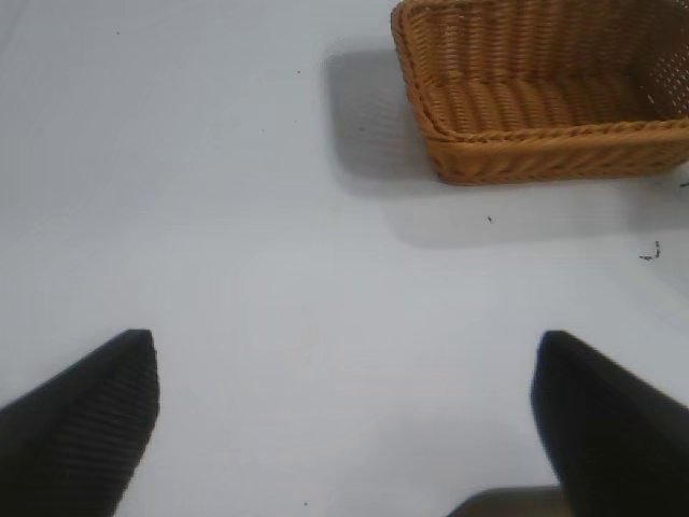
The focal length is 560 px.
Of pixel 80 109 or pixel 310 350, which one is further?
pixel 80 109

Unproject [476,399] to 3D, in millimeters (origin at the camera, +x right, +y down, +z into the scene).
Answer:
(82, 102, 368)

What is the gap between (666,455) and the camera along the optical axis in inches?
3.08

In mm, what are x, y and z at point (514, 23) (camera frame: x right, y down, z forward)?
(152, -207, 524)

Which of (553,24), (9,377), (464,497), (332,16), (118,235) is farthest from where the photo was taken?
(332,16)

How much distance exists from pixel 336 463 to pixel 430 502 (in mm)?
60

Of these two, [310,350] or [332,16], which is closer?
[310,350]

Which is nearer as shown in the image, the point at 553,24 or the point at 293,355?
the point at 293,355

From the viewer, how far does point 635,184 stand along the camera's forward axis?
484mm

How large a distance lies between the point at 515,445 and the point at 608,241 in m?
0.191

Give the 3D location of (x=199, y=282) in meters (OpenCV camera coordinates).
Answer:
(-0.116, 0.030, 0.428)

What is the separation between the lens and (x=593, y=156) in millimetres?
439

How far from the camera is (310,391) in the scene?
37.3 cm

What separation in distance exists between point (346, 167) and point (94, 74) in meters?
0.291

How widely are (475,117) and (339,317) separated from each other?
9.56 inches

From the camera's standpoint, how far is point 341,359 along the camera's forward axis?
387 millimetres

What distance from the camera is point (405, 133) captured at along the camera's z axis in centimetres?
52.5

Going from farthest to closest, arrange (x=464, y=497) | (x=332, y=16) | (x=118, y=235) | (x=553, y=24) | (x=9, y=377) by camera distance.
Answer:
1. (x=332, y=16)
2. (x=553, y=24)
3. (x=118, y=235)
4. (x=9, y=377)
5. (x=464, y=497)

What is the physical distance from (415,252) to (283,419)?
0.164m

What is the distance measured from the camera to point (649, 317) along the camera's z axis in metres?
0.407

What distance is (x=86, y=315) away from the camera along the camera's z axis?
0.413 metres

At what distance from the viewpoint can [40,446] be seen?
0.080 metres

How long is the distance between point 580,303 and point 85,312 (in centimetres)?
36.6
